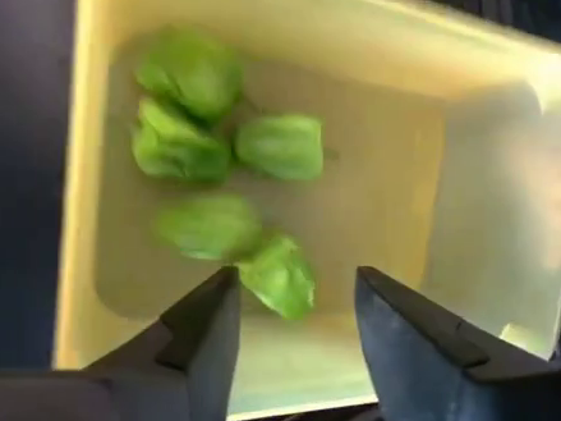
- the bin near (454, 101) above/below tool axis (wrist cam): up 1.6in
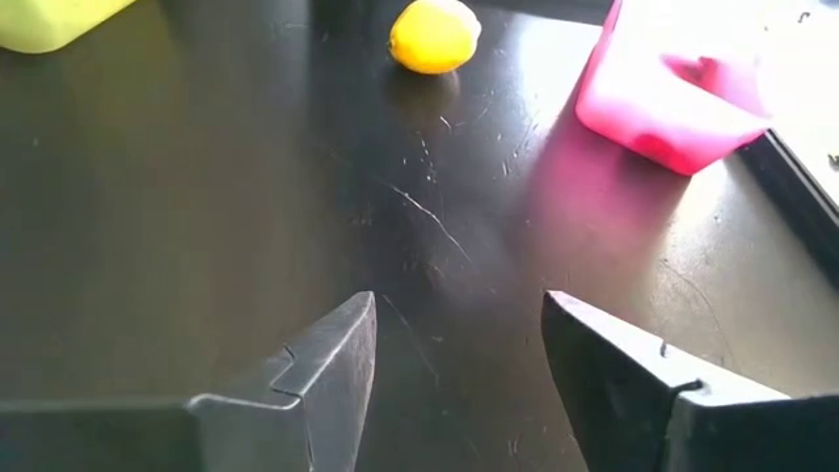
- the lemon near (435, 32) above/below tool axis (wrist cam): up 3.3in
